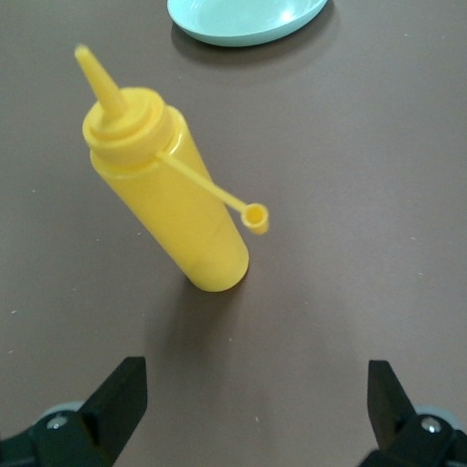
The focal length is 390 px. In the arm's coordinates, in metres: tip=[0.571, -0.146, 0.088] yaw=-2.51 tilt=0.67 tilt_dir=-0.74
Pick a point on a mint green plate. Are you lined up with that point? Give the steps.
Mint green plate: at (221, 14)
Going straight down, the gripper lands at: (290, 396)
Error right in the picture ≈ -0.074 m
Error up in the picture ≈ 0.424 m
Picture right, in the arm's axes = (cos(yaw), sin(yaw)) = (cos(-2.51), sin(-2.51)) = (-0.807, -0.590)
Picture up, in the arm's axes = (-sin(yaw), cos(yaw)) = (0.590, -0.807)
Move = error right × picture right + error up × picture up = -0.074 × (-0.807, -0.590) + 0.424 × (0.590, -0.807) = (0.310, -0.299) m
New position = tip + move = (0.571, -0.146) + (0.310, -0.299) = (0.881, -0.445) m
Distance to move = √(0.310² + (-0.299)²) = 0.431 m
Lined up (within 0.02 m)? 0.431 ≥ 0.02, so no
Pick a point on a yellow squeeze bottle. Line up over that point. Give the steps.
Yellow squeeze bottle: at (146, 155)
Going straight down, the gripper lands at: (290, 396)
Error right in the picture ≈ -0.041 m
Error up in the picture ≈ 0.080 m
Picture right, in the arm's axes = (cos(yaw), sin(yaw)) = (cos(-2.51), sin(-2.51)) = (-0.807, -0.590)
Picture up, in the arm's axes = (-sin(yaw), cos(yaw)) = (0.590, -0.807)
Move = error right × picture right + error up × picture up = -0.041 × (-0.807, -0.590) + 0.080 × (0.590, -0.807) = (0.080, -0.040) m
New position = tip + move = (0.571, -0.146) + (0.080, -0.040) = (0.651, -0.186) m
Distance to move = √(0.080² + (-0.040)²) = 0.089 m
Lined up already (within 0.02 m)? 0.089 ≥ 0.02, so no
